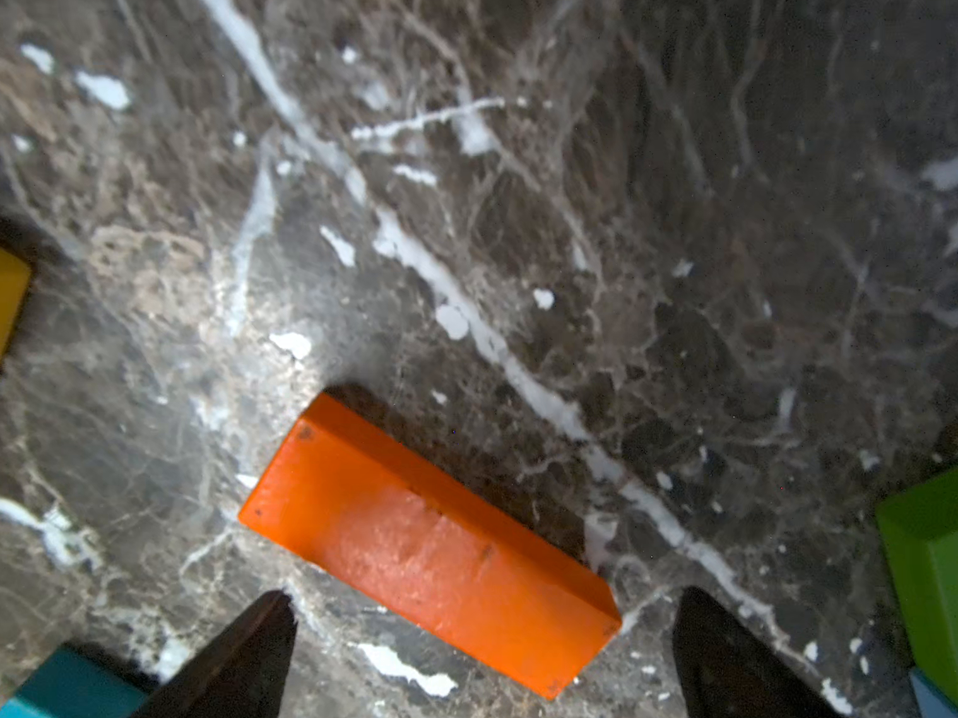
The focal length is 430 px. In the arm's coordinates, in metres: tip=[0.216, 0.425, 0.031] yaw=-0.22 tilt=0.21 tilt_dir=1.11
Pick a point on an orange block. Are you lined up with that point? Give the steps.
Orange block: at (433, 549)
Going straight down, the gripper lands at: (477, 593)
Error right in the image ≈ -0.011 m
Error up in the image ≈ 0.011 m
Image right, in the arm's axes = (cos(yaw), sin(yaw)) = (cos(-0.22), sin(-0.22)) = (0.976, -0.218)
Image up, in the arm's axes = (-sin(yaw), cos(yaw)) = (0.218, 0.976)
Move = error right × image right + error up × image up = -0.011 × (0.976, -0.218) + 0.011 × (0.218, 0.976) = (-0.008, 0.013) m
Target = tip + move = (0.216, 0.425) + (-0.008, 0.013) = (0.208, 0.438) m
Length of the move = √((-0.008)² + 0.013²) = 0.015 m
Lined up (within 0.02 m)? 0.015 < 0.02, so yes
